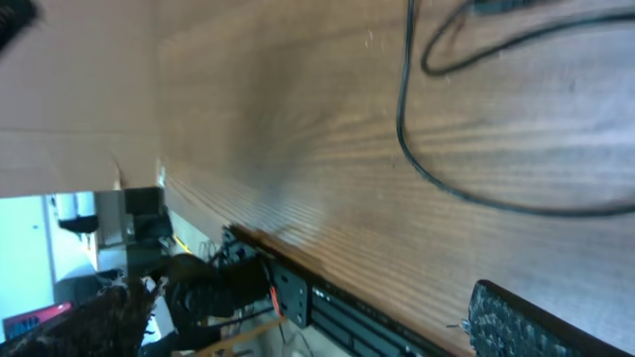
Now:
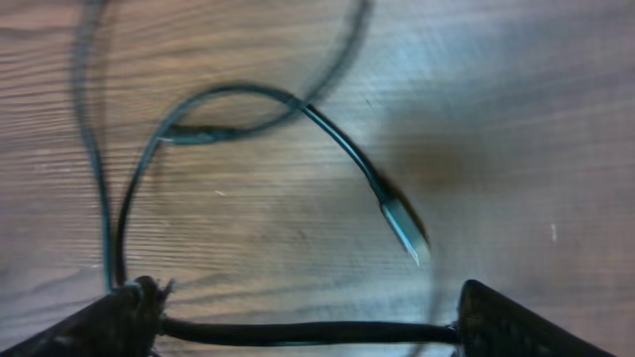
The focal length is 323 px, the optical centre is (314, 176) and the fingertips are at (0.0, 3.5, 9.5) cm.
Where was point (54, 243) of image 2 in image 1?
[360, 97]
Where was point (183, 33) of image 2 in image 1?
out of view
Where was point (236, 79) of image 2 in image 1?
out of view
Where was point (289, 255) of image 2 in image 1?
[552, 103]
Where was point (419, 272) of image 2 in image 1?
out of view
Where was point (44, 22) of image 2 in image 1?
out of view
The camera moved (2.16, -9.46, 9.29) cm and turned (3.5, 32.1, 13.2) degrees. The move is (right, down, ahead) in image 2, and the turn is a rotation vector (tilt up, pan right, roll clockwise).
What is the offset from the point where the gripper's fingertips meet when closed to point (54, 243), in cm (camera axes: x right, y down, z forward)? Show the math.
Match in image 1: (360, 97)
Lens distortion: small
Corrected for the turn = (360, 97) rotated by (-3.5, -32.1, -13.2) degrees = (153, 125)
Shift in y = 125 - 243 = -118 px
Pixels from centre = 125 - 176 = -51 px
Depth = (focal length * move down - pixels from centre * move ahead) / shift = (323 * (-9.46) - (-51) * 9.29) / (-118) = (-3055.58 - (-473.79)) / (-118) = -2581.79 / (-118) = 21.9 cm
Right of the camera ~ -17.9 cm
Down from the camera ~ 4.6 cm
From the fingertips = (right, down, depth) - fingertips = (-17.9, 4.6, 21.9) - (0.0, 3.5, 9.5) = (-17.9, 1.1, 12.4) cm
Would closing now pinch that exact spot? no
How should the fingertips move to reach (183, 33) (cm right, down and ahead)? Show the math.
Match in image 1: out of view, so can't triangulate
Depth ~ 16.6 cm
Right of the camera ~ -6.8 cm
Down from the camera ~ -7.5 cm
From the fingertips = (right, down, depth) - fingertips = (-6.8, -7.5, 16.6) - (0.0, 3.5, 9.5) = (-6.8, -11.0, 7.1) cm
Would closing now pinch that exact spot? no
